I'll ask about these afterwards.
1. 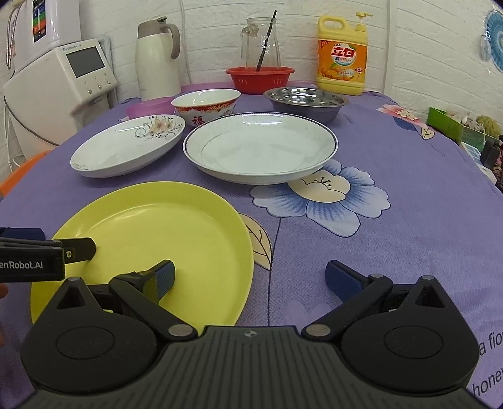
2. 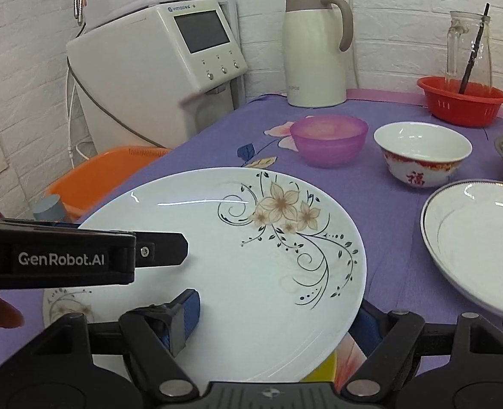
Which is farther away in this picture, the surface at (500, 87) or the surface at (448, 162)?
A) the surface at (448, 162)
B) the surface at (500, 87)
B
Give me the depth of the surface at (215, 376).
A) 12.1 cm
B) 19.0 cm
A
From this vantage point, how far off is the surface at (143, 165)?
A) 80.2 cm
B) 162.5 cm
A
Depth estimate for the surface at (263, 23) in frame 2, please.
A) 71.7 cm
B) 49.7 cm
A
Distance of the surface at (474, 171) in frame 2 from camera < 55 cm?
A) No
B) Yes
B
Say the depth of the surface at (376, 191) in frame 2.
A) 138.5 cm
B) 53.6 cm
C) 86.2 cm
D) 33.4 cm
D
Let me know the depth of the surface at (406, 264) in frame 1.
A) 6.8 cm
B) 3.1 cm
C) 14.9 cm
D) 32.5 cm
C
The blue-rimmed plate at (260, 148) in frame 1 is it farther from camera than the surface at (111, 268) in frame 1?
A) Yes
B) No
A
